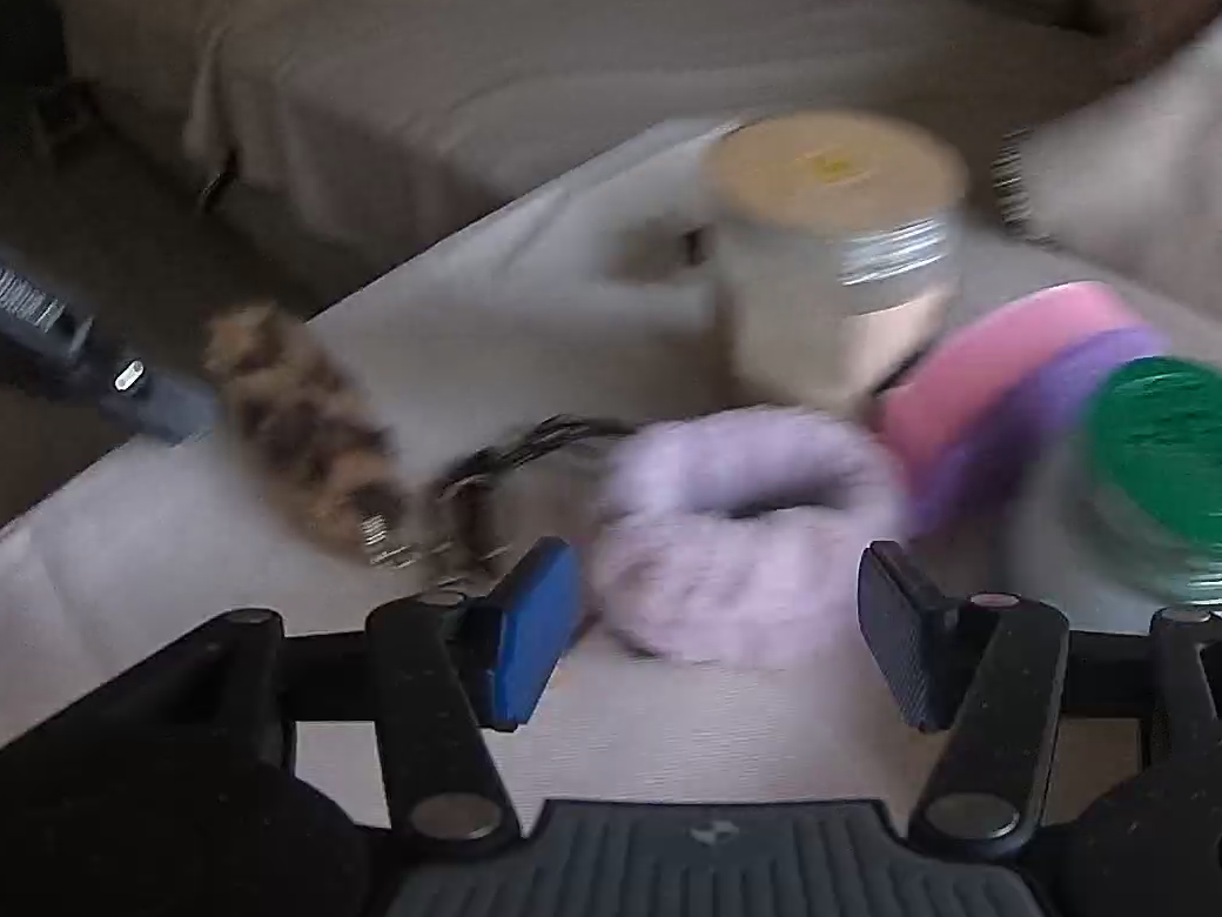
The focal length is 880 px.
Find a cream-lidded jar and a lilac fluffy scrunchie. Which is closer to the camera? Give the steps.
Cream-lidded jar: pixel (838, 253), depth: about 23.0 cm
Lilac fluffy scrunchie: pixel (738, 535), depth: about 20.9 cm
Compare the depths: 20.9 < 23.0
Closer: lilac fluffy scrunchie
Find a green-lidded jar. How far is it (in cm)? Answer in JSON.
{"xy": [1190, 476], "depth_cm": 18.4}
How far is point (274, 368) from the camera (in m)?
0.297
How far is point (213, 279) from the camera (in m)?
1.253
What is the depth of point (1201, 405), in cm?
20.1
